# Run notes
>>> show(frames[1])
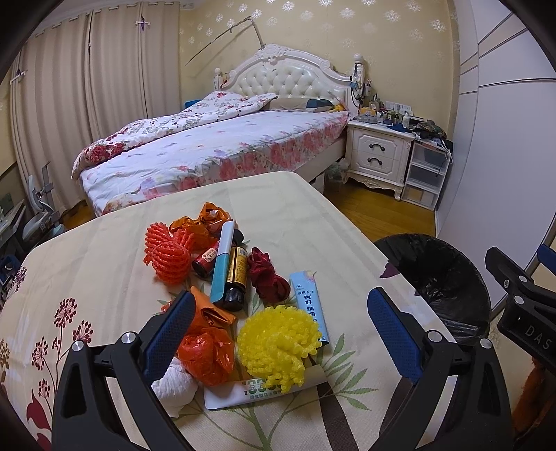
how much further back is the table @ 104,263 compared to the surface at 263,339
approx. 12.6 cm
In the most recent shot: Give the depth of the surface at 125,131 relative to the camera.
approx. 126.9 cm
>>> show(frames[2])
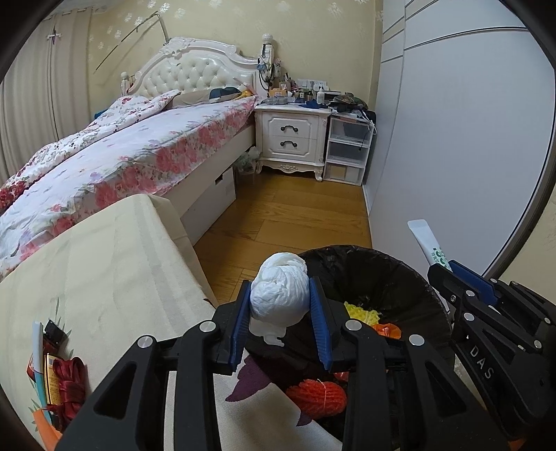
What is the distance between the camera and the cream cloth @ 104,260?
approx. 17.2 cm
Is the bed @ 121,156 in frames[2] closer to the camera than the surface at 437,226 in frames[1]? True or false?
true
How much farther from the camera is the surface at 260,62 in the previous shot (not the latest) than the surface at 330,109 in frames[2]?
50.6 cm
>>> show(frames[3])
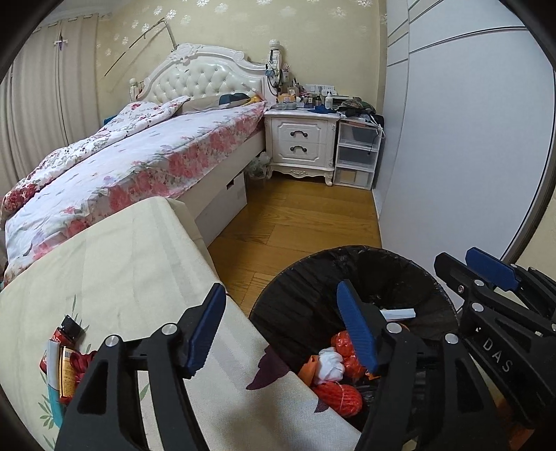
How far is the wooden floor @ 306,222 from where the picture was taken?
approx. 125.1 cm
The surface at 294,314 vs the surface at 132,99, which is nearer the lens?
the surface at 294,314
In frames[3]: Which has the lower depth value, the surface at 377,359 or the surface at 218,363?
the surface at 377,359
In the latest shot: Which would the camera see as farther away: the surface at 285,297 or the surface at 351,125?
the surface at 351,125
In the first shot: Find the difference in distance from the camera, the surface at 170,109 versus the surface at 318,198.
approx. 197.0 cm
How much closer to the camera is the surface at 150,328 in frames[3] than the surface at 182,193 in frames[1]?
24.6 cm
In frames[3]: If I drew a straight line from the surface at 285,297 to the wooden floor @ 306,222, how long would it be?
approx. 101.1 cm
